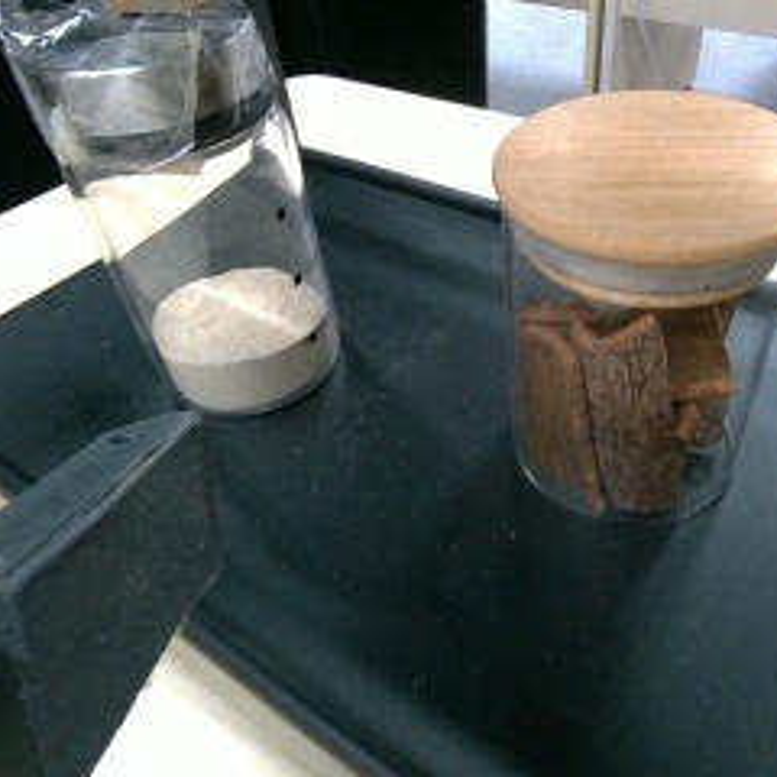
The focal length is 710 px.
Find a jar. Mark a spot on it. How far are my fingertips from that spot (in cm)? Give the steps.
Where the fingertips would meet: at (530, 430), depth ≈ 11.2 cm
Jar: at (665, 186), depth ≈ 13.6 cm
Ahead = object depth − fingertip depth = 13.6 − 11.2 = 2.4 cm
Right of the fingertips ≈ 2.8 cm
Down from the fingertips ≈ -4.6 cm
Straight-line distance = √(ahead² + right² + down²) = √(2.4² + 2.8² + (-4.6)²) = 5.9 cm
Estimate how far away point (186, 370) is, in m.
0.208
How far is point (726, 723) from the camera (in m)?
0.148
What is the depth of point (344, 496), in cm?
19.7
